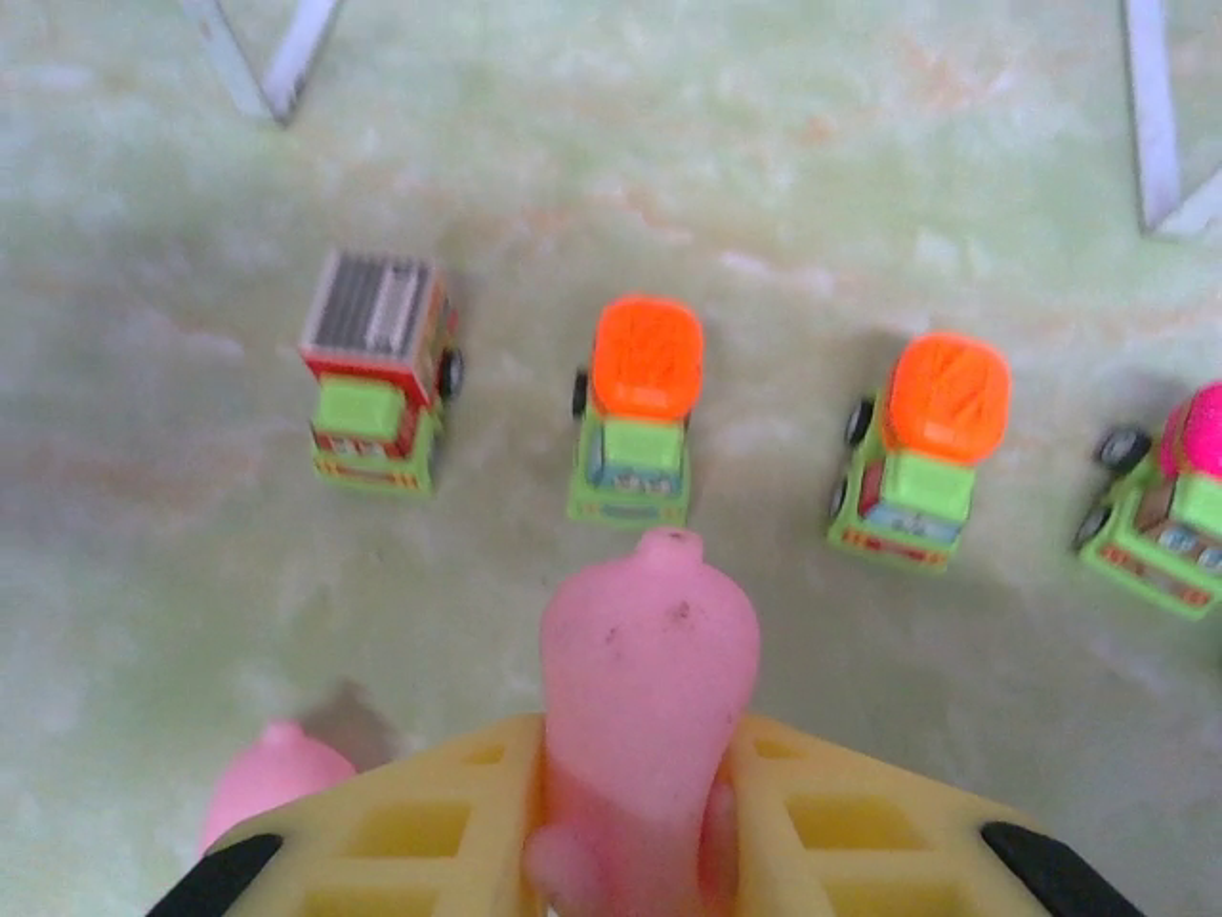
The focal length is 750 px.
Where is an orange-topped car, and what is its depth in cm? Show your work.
Position in the image: (902, 497)
Endpoints: (874, 554), (963, 337)
Size in the image = √((963 − 874)² + (554 − 337)²) = 235 px
Physical size ≈ 5.5 cm
Depth = focal length × physical size ÷ size in the image = 750 × 5.5 ÷ 235 = 17.6 cm
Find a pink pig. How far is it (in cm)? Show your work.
Position in the image: (652, 635)
Endpoints: (544, 717), (733, 730)
Size in the image = √((733 − 544)² + (730 − 717)²) = 189 px
Physical size ≈ 1.9 cm
Depth = focal length × physical size ÷ size in the image = 750 × 1.9 ÷ 189 = 7.5 cm
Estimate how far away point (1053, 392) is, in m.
0.206
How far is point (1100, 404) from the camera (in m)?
0.204
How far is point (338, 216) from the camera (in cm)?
22.4
